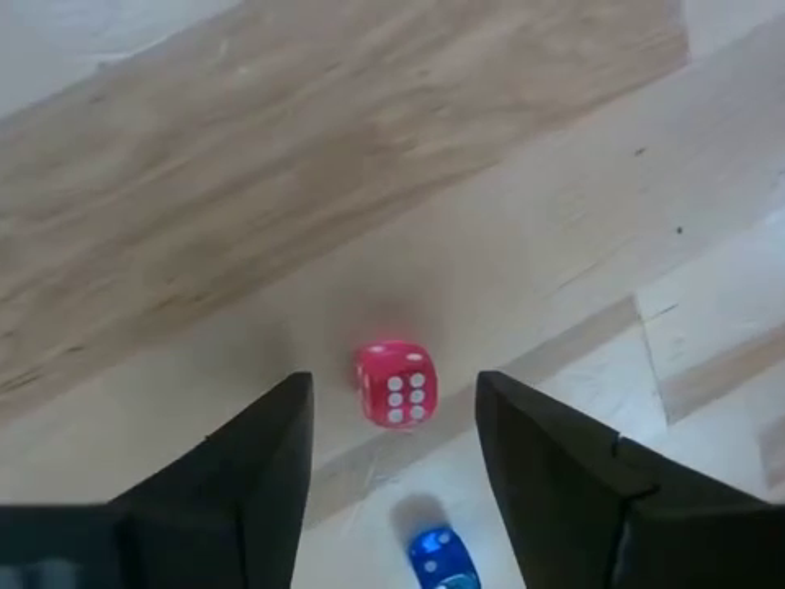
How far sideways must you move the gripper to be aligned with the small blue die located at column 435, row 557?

right 0.010 meters

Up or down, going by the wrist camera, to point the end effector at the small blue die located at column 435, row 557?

down

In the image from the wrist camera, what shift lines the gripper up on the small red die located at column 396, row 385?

left 0.002 meters; up 0.004 meters

